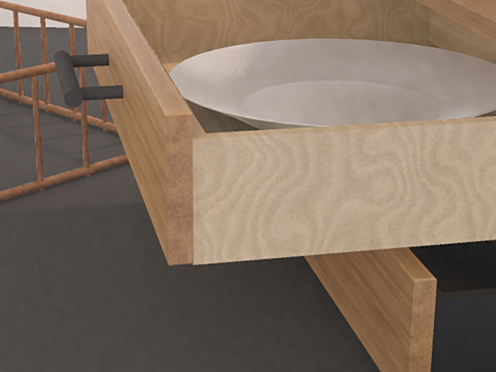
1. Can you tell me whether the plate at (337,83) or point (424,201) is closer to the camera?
point (424,201)
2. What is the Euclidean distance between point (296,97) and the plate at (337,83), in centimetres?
5
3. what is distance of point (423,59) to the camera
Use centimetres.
83
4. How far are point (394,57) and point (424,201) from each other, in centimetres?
31
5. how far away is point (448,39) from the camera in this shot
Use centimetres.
93
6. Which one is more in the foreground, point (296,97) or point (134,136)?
point (134,136)
